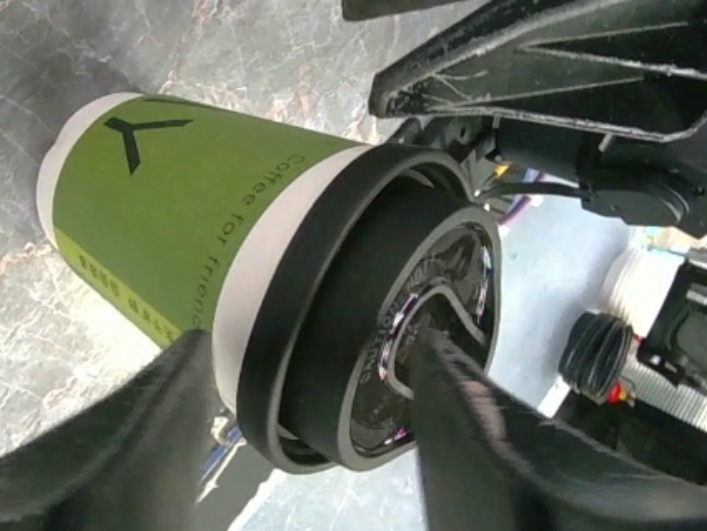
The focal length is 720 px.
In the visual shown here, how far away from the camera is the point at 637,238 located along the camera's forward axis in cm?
84.4

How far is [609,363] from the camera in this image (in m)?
0.80

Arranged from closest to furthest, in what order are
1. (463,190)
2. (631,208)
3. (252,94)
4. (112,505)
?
(112,505)
(463,190)
(252,94)
(631,208)

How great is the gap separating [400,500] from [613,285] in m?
0.39

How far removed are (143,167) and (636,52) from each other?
12.0 centimetres

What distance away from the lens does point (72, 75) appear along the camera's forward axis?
20.9 centimetres

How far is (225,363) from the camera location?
0.496 feet

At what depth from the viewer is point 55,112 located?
21.0cm

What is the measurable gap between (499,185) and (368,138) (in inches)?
4.88

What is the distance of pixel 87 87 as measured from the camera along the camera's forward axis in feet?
0.70

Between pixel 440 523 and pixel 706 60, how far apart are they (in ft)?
0.39

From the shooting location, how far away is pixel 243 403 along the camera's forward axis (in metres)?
0.15

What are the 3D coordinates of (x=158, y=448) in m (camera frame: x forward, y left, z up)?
(0.097, 0.027, -0.025)

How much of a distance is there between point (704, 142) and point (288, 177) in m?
0.26

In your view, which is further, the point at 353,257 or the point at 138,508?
the point at 353,257

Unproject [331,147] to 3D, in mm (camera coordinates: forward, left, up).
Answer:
(167, 5, 27)

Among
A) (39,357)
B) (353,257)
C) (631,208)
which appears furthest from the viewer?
(631,208)

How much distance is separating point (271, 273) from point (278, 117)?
0.515 ft

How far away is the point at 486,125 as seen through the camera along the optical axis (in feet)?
1.35

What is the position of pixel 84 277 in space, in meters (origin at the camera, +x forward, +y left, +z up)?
(0.201, 0.077, -0.003)

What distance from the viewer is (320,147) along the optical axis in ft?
0.55

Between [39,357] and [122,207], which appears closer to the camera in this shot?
[122,207]

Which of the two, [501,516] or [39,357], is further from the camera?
[39,357]
